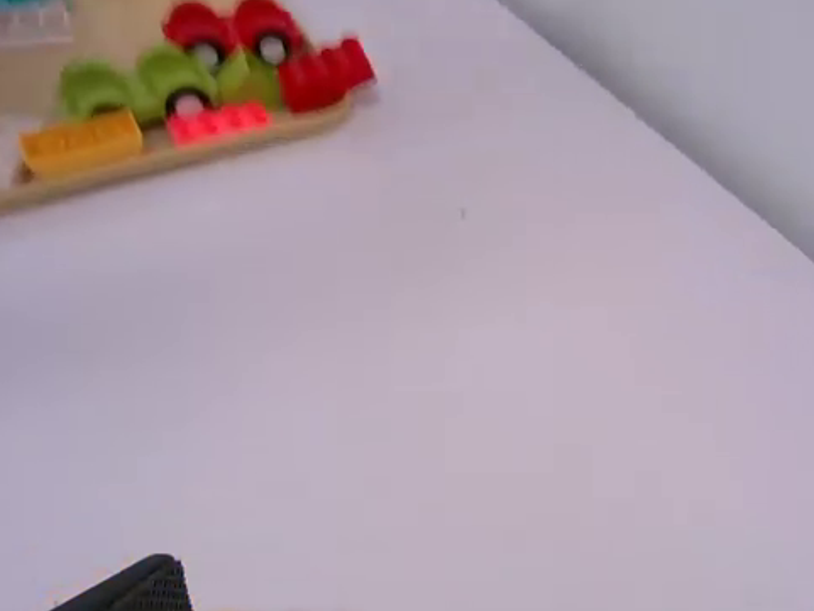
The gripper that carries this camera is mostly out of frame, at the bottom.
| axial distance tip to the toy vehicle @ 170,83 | 0.386 metres. |
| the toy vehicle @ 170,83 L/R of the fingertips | Left. |
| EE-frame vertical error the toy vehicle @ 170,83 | 0.039 metres up. |
